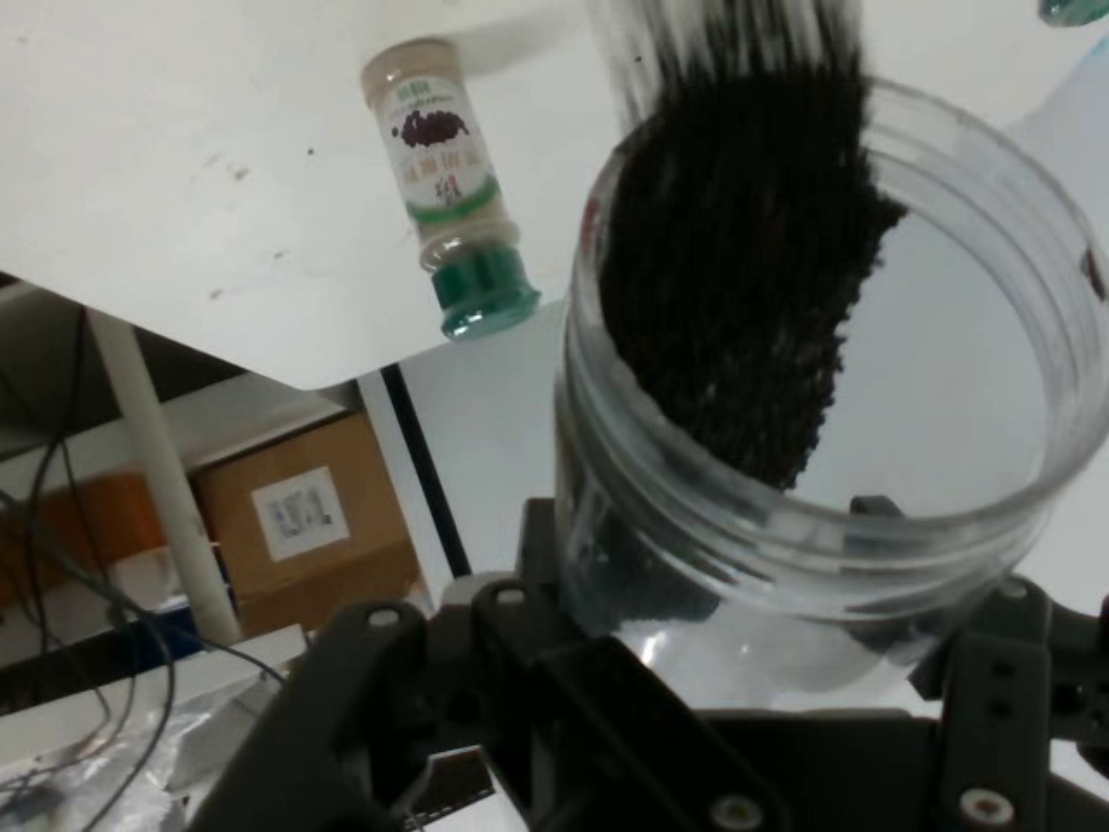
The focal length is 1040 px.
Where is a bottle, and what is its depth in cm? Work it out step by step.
Pixel: (418, 99)
Edge pixels: (402, 44), (497, 330)
Apparent size = √((497 − 402)² + (330 − 44)²) = 301 px
True size ≈ 10.6 cm
Depth = focal length × true size / apparent size = 1040 × 10.6 / 301 = 36.6 cm
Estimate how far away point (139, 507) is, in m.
1.206
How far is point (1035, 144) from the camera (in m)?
0.860
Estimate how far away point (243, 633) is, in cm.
126.8
